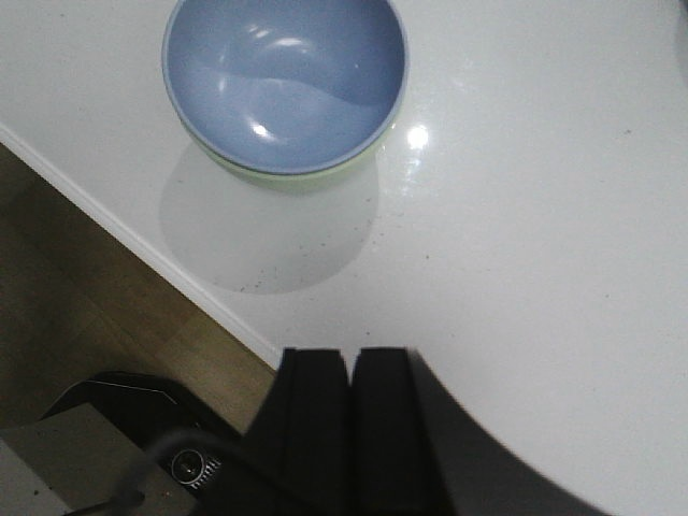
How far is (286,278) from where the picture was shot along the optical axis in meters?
0.327

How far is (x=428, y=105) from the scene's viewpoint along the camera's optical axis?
0.374 meters

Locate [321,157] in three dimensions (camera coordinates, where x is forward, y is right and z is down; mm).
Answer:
(333, -12, -55)

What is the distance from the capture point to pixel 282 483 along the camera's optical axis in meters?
0.074

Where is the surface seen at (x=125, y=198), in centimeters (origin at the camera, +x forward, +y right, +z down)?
(34.4, -13.9, -3.0)

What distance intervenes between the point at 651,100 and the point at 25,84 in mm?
441

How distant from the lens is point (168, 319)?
102.1 centimetres

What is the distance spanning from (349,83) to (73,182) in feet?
0.627

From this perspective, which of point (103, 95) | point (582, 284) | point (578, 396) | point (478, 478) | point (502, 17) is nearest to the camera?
point (478, 478)

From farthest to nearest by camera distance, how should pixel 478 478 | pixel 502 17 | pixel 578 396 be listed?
pixel 502 17 > pixel 578 396 > pixel 478 478

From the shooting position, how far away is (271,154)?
0.337 meters

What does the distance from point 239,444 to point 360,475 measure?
0.019 meters

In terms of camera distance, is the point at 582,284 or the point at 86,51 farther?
the point at 86,51

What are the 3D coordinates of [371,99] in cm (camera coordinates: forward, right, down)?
(33.1, 1.9, -9.1)

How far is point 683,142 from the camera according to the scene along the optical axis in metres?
0.367

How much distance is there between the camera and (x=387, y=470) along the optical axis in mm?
80

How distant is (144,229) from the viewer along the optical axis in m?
0.337

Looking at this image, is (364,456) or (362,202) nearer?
(364,456)

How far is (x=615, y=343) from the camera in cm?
31.7

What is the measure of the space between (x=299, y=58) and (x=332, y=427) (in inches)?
12.15

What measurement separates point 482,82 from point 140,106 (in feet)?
0.791

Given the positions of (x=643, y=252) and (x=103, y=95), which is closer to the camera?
(x=643, y=252)

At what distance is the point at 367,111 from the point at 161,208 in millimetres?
145
